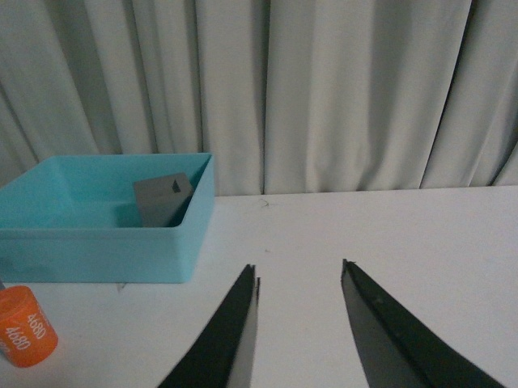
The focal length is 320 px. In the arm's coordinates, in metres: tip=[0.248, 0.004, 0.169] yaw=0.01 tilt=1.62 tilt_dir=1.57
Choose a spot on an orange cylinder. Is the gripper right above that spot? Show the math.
Orange cylinder: pixel (24, 326)
Going straight down, the gripper lands: below the picture
Offset right in the picture ≈ -0.256 m
Offset up in the picture ≈ 0.151 m
Picture right, in the arm's axes = (cos(yaw), sin(yaw)) = (cos(0.01), sin(0.01)) = (1.000, 0.010)
Picture up, in the arm's axes = (-sin(yaw), cos(yaw)) = (-0.010, 1.000)
Move = offset right × picture right + offset up × picture up = -0.256 × (1.000, 0.010) + 0.151 × (-0.010, 1.000) = (-0.258, 0.148) m
Target = tip + move = (0.248, 0.004) + (-0.258, 0.148) = (-0.010, 0.152) m
Length of the move = √((-0.258)² + 0.148²) = 0.297 m
Lined up (within 0.02 m)? 0.297 ≥ 0.02, so no
